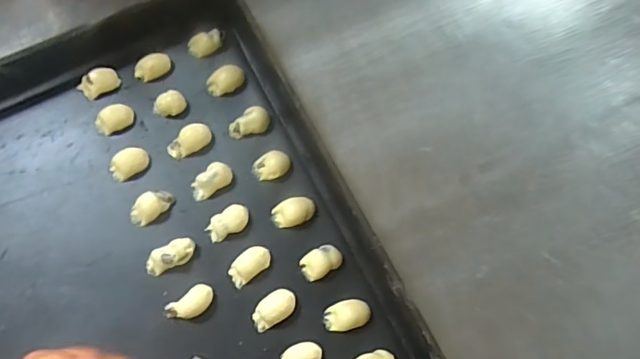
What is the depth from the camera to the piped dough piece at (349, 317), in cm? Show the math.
Edge pixels: (322, 322), (370, 308)
Real size across the view ≈ 3.9 cm
Size in the image = √((370 - 322)² + (322 - 308)²) = 50 px
Focal length ≈ 520 px
Distance = focal length · real size / size in the image = 520 · 3.9 / 50 = 40.6 cm
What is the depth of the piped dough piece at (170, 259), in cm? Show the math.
Edge pixels: (145, 266), (195, 244)
Real size across the view ≈ 4.4 cm
Size in the image = √((195 - 145)² + (266 - 244)²) = 55 px
Distance = focal length · real size / size in the image = 520 · 4.4 / 55 = 41.6 cm
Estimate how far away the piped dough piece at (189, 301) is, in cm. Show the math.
Edge pixels: (167, 317), (211, 287)
Real size across the view ≈ 4.2 cm
Size in the image = √((211 - 167)² + (317 - 287)²) = 53 px
Distance = focal length · real size / size in the image = 520 · 4.2 / 53 = 41.2 cm
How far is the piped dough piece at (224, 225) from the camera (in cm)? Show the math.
Edge pixels: (208, 234), (248, 210)
Real size across the view ≈ 3.8 cm
Size in the image = √((248 - 208)² + (234 - 210)²) = 47 px
Distance = focal length · real size / size in the image = 520 · 3.8 / 47 = 42.0 cm
